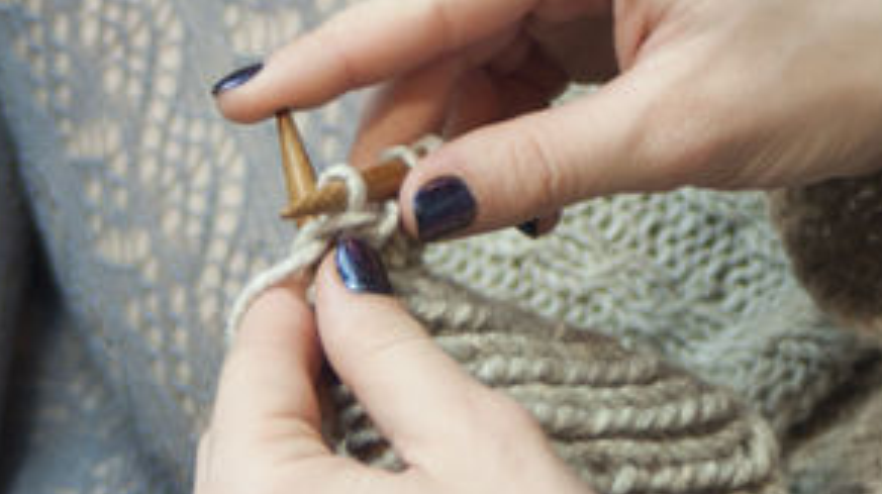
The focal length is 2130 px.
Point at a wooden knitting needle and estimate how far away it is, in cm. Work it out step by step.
Position in the image: (337, 192)
Endpoints: (280, 213), (407, 168)
Size in pixels = sqrt((407 - 280)^2 + (213 - 168)^2) = 135 px
Physical size: about 2.8 cm
Distance from the camera = focal length * physical size / size in pixels = 2130 * 2.8 / 135 = 44.2 cm
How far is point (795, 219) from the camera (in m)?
0.492
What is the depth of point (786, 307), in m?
0.535
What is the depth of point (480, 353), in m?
0.433
